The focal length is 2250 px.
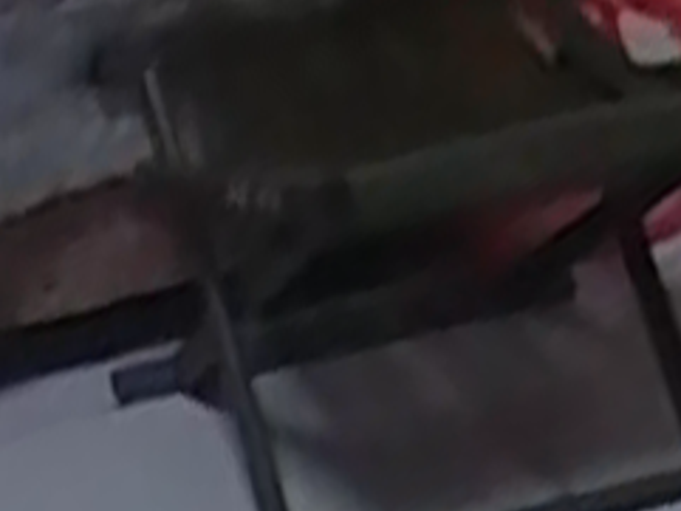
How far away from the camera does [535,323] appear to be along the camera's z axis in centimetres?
168.4

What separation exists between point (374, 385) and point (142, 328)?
0.556 ft

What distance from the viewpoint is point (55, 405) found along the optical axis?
157.4cm

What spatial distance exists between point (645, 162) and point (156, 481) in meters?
0.47

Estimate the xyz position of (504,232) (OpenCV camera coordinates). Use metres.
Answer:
(0.118, -0.016, 1.650)

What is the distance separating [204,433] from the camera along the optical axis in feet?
5.38

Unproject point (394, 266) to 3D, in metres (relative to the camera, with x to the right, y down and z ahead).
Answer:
(0.039, 0.008, 1.654)

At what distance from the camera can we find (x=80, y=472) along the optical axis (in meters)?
1.61

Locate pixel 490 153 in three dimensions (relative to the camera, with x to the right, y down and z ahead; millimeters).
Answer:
(82, -56, 1268)

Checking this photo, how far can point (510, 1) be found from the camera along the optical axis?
155.0cm

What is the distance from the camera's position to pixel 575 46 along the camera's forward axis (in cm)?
159.0

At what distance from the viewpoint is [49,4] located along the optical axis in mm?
1436

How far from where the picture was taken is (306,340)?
1.64m

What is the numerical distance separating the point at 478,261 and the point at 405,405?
0.15 m

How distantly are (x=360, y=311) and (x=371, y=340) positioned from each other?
0.082 ft

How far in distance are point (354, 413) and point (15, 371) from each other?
238mm

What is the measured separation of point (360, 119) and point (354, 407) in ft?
0.79

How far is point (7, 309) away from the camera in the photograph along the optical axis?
5.025ft
